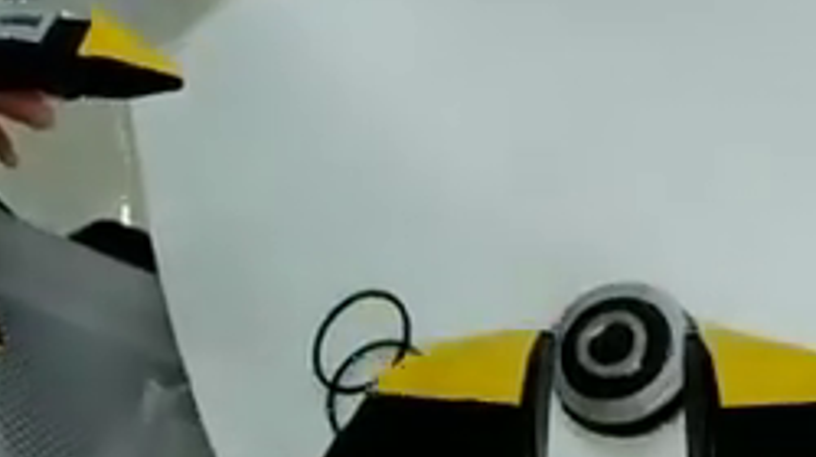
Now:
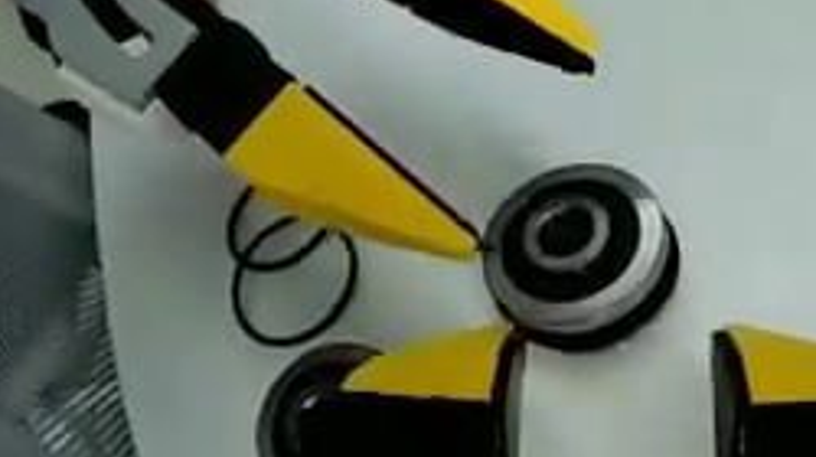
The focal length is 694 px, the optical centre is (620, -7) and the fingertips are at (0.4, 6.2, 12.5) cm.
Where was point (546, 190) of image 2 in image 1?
[593, 308]
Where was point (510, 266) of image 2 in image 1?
[567, 369]
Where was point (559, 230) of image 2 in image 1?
[606, 342]
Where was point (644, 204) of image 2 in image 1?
[671, 311]
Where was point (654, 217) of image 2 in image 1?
[680, 318]
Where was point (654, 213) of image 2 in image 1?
[679, 316]
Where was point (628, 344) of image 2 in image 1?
[668, 426]
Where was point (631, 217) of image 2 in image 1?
[661, 322]
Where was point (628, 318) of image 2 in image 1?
[668, 406]
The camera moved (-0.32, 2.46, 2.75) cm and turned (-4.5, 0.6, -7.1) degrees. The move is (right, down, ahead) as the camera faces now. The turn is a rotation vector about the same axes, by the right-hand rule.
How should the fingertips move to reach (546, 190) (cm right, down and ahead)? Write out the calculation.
Same point in image 1: (593, 308)
Lens distortion: too large to triangulate
Estimated depth ≈ 15.4 cm
Right of the camera = (x − centre x) × depth ÷ focal length = (546 − 620) × 15.4 ÷ 694 = -1.6 cm
Down from the camera = (y − centre y) × depth ÷ focal length = (190 − (-7)) × 15.4 ÷ 694 = 4.4 cm
From the fingertips = (right, down, depth) − fingertips = (-1.6, 4.4, 15.4) − (0.4, 6.2, 12.5) = (-2.0, -1.8, 2.9) cm
Between the fingers? no
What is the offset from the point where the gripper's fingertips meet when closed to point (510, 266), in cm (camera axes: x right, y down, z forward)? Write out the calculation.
Same point in image 1: (567, 369)
Lens distortion: too large to triangulate
Estimated depth ≈ 14.0 cm
Right of the camera ≈ -2.3 cm
Down from the camera ≈ 5.9 cm
From the fingertips = (right, down, depth) − fingertips = (-2.3, 5.9, 14.0) − (0.4, 6.2, 12.5) = (-2.7, -0.3, 1.5) cm
Between the fingers? maybe
